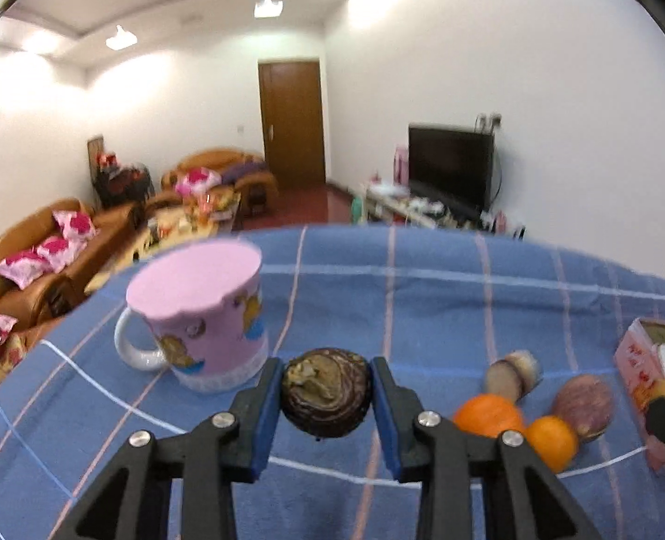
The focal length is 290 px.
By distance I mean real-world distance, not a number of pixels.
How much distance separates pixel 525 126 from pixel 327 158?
344.5cm

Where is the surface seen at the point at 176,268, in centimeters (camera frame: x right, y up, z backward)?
(-11.3, 0.3, -18.6)

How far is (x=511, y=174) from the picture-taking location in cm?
127.2

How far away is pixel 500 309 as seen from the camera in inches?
9.01

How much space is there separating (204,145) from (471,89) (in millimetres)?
3467

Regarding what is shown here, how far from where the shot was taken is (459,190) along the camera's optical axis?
1.52 meters

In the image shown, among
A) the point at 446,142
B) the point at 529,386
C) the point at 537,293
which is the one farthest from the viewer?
the point at 446,142

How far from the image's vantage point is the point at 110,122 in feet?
9.13

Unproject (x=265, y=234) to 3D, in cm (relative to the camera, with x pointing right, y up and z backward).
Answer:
(-7.7, 4.1, -32.0)

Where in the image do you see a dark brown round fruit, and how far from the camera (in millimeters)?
(326,397), 95 millimeters

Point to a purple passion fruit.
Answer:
(582, 406)

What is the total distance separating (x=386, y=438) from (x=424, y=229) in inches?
9.52

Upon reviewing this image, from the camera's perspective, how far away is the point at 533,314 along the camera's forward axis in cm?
22.0

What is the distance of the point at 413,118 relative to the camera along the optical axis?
6.612 feet

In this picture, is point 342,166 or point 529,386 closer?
point 529,386

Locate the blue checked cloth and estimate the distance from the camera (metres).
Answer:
(427, 302), 0.246 metres

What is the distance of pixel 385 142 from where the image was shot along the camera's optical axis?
2536mm

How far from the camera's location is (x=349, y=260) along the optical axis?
0.28 m

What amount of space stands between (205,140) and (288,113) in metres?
1.26

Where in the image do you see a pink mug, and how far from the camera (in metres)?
(206,320), 0.158 metres

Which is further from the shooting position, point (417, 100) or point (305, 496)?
point (417, 100)
